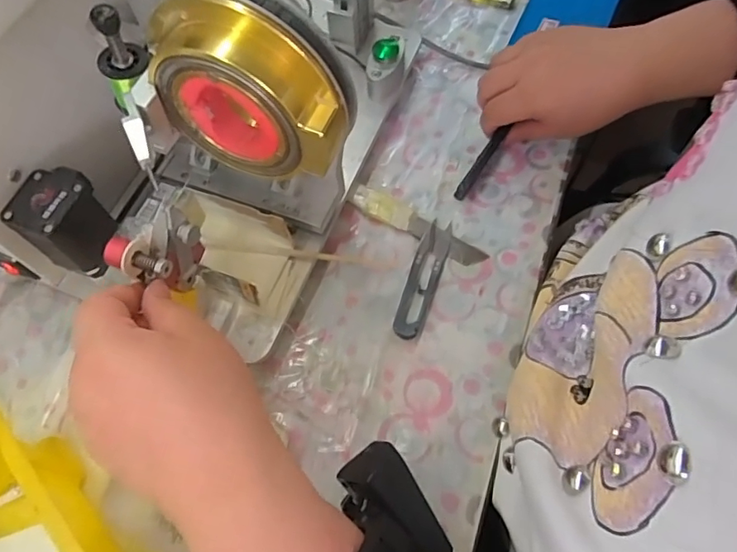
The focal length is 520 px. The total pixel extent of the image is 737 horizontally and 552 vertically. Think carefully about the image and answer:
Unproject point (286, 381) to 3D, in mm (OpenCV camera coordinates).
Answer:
(-59, 76, 375)

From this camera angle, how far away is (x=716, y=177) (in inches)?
9.68

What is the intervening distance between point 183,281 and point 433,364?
0.598 feet

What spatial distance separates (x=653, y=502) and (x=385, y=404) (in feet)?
0.631

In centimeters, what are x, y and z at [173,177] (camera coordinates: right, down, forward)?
(-15.3, -7.7, 40.6)

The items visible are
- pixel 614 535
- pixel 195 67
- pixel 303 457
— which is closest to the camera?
pixel 614 535

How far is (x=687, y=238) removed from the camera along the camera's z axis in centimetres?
24.7

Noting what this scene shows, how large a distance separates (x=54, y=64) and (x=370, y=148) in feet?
0.768

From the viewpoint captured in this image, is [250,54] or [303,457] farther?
[303,457]

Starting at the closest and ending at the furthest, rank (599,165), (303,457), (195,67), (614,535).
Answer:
(614,535) < (195,67) < (303,457) < (599,165)

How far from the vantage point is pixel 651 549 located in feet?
0.616

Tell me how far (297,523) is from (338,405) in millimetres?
150

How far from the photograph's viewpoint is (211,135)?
31.0cm

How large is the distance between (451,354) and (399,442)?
0.072 metres

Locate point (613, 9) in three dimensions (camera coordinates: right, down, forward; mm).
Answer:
(261, -285, 566)

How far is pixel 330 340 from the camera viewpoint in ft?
1.270

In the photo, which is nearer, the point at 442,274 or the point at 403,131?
the point at 442,274

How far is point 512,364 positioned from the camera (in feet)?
1.220

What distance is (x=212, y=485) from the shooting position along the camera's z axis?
20.6 centimetres

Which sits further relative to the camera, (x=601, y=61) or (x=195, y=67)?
(x=601, y=61)

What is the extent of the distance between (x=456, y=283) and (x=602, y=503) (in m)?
0.209

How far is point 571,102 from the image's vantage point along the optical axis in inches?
15.14

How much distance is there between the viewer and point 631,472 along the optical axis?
210mm
